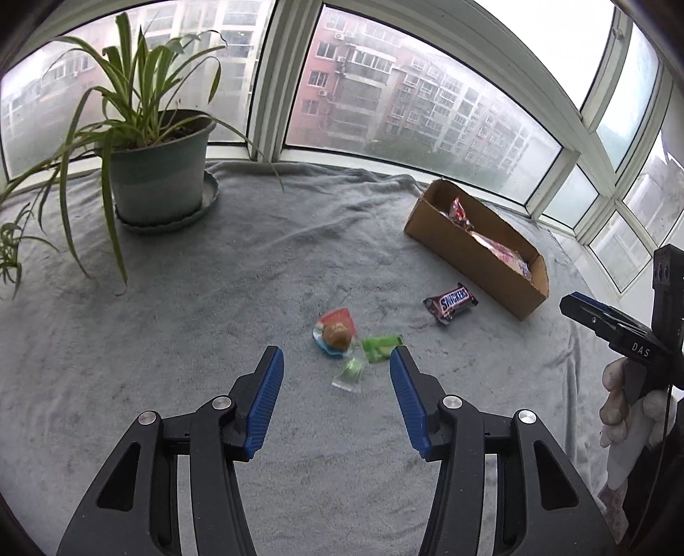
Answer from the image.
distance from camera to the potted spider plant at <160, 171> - 7.9 inches
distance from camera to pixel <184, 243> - 10.1 inches
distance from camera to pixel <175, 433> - 2.3 inches
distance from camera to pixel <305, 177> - 16.2 inches
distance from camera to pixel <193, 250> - 10.1 inches
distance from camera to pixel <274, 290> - 10.1 inches
